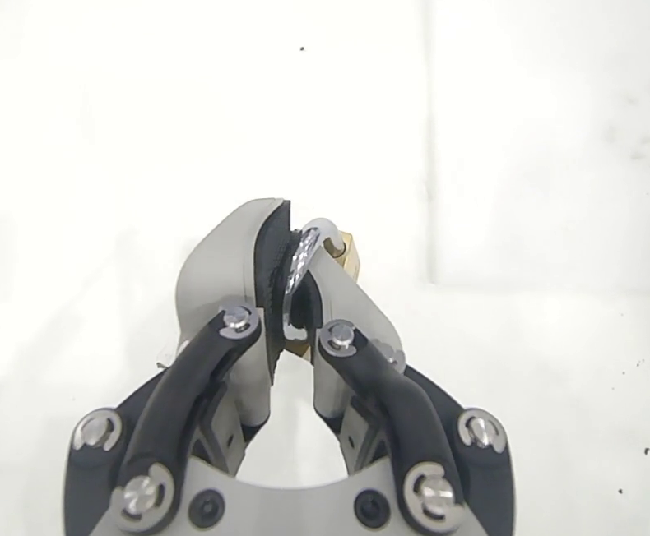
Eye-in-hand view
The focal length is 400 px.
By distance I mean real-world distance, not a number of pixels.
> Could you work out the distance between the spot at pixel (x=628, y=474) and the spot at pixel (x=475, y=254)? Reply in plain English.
Straight line: 13.9 cm.
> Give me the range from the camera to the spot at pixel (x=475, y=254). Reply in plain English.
I'd estimate 18.5 cm.
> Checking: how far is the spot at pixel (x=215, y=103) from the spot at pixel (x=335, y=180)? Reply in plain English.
~6.2 cm
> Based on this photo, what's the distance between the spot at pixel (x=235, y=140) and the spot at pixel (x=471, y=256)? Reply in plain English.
Best guess: 11.8 cm.
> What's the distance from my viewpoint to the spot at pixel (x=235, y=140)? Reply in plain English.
Around 16.5 cm.
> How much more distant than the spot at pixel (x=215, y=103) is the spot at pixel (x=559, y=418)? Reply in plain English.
About 3.1 cm.
